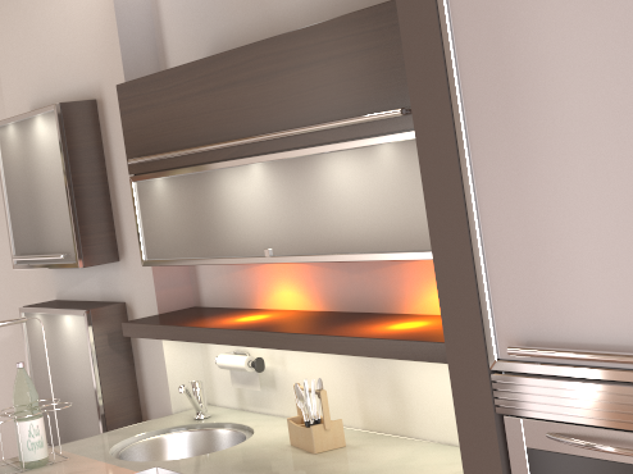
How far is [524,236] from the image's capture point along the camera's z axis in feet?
6.67

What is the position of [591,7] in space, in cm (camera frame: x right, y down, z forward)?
(43, -37, 185)

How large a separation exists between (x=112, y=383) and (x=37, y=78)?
1.27 m

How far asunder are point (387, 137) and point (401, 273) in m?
0.61

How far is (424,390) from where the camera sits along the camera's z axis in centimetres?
317

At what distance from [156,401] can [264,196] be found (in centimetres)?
126

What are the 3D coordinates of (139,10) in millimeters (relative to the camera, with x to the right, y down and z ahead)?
(-623, -798, 3938)

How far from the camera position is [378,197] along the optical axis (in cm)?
273

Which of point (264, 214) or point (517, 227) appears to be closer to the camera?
point (517, 227)

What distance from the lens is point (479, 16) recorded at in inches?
79.9

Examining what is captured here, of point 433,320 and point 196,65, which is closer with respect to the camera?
point 433,320

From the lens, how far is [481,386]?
7.08 ft

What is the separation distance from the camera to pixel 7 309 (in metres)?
5.38

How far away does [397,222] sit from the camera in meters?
2.70

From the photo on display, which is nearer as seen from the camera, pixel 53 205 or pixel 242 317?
pixel 242 317

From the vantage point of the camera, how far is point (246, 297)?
3.77m

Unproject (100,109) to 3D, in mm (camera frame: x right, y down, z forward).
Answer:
(-782, -463, 4060)

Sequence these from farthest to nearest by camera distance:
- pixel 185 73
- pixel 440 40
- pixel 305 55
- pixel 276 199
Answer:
pixel 185 73
pixel 276 199
pixel 305 55
pixel 440 40

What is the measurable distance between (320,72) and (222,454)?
1.19 m

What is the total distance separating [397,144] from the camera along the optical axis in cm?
266

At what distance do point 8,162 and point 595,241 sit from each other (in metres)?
2.99

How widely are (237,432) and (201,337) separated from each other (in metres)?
0.39

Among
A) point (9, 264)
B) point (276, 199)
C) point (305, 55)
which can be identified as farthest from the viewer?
point (9, 264)
